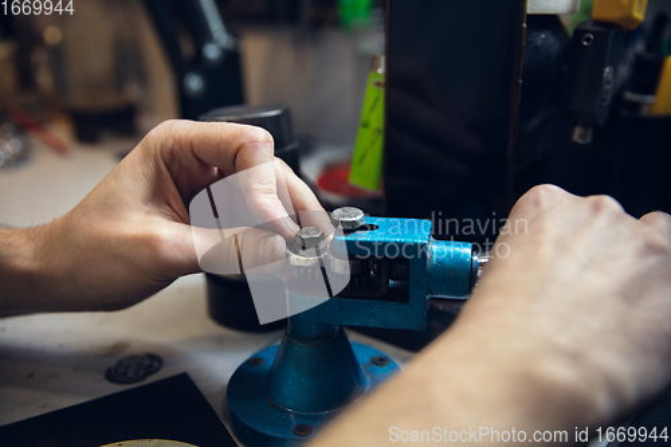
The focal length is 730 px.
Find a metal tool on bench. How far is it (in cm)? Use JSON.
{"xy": [318, 333], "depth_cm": 38.0}
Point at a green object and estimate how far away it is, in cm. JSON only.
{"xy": [371, 133], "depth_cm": 50.2}
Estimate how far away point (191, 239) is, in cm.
38.8
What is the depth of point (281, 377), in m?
0.388
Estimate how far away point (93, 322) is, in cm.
49.6
